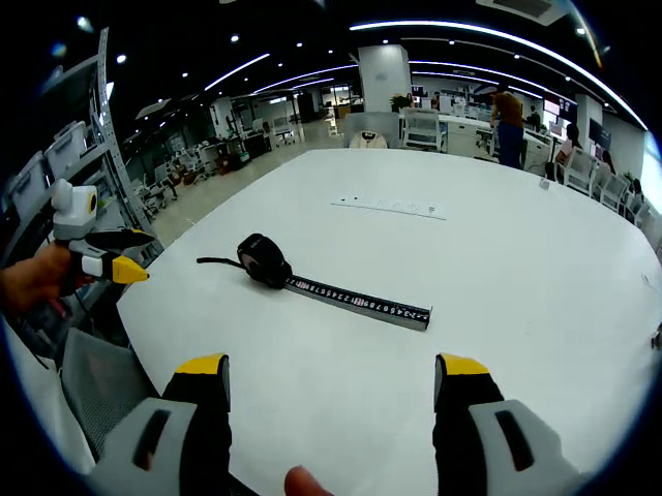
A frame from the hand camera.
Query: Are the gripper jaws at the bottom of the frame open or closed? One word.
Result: Open
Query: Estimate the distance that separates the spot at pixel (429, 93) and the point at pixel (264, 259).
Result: 256.1 inches.
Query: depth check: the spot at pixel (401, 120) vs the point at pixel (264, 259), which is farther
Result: The spot at pixel (401, 120).
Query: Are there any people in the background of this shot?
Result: Yes, there are people in the background on the right.
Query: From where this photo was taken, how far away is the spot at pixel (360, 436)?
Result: 6.8 inches.
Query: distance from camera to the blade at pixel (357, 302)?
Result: 11.8 inches.
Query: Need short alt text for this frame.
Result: Tape measure on a white office table
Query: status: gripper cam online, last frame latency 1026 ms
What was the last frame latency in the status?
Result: The last frame latency was 1026 ms.
